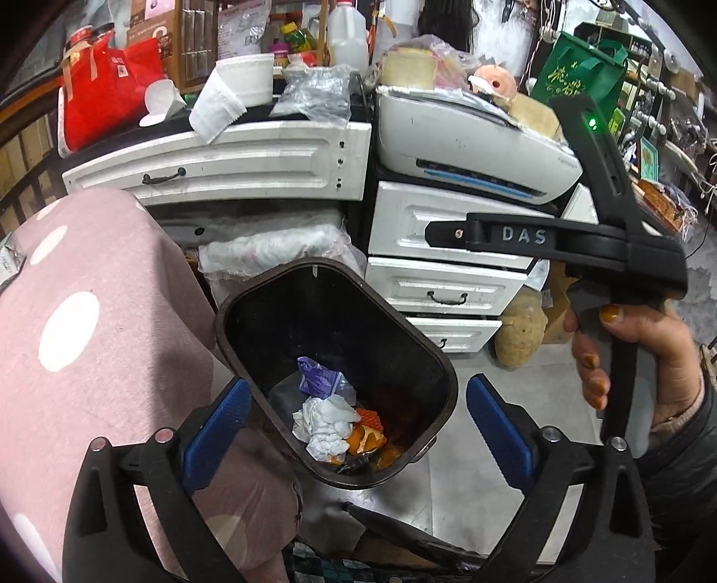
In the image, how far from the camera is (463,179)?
1.429ft

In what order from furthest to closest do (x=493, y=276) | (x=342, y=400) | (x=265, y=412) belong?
(x=493, y=276), (x=342, y=400), (x=265, y=412)

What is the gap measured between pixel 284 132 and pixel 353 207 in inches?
8.60

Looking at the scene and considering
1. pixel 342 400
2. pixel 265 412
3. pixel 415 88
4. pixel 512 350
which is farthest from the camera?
pixel 512 350

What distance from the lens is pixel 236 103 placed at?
317mm

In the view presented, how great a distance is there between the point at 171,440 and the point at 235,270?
21.44 inches

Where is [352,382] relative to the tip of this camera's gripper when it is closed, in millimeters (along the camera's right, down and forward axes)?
(-14, 133, 422)

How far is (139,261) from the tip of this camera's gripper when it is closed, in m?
0.172

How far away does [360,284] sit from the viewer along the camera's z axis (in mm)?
383

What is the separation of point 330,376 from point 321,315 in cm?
11.6

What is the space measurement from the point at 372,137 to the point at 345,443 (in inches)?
20.82

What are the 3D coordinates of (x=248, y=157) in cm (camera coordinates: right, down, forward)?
(-19.0, -24.4, 39.6)

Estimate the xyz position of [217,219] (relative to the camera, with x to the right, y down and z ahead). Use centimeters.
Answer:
(-36.8, -20.9, 62.1)

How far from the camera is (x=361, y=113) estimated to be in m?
0.361

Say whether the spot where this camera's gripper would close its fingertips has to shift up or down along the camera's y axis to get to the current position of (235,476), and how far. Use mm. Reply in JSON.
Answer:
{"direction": "down", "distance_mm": 80}

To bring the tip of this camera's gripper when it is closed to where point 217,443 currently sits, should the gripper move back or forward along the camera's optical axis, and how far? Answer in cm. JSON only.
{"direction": "back", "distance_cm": 5.4}

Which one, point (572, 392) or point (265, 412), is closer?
point (265, 412)

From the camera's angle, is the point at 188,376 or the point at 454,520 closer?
the point at 188,376

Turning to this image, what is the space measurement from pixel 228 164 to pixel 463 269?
21.43 inches

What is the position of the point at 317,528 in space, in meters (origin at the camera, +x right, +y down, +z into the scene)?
(-0.112, 0.603, 0.537)

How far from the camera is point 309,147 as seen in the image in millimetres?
397

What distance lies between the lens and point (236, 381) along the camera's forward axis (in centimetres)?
10.1

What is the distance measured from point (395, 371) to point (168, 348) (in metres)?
0.339

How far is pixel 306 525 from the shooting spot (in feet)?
1.767

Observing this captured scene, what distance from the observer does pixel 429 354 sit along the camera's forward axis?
13.13 inches

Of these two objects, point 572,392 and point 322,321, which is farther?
point 572,392

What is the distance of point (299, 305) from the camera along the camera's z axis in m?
0.449
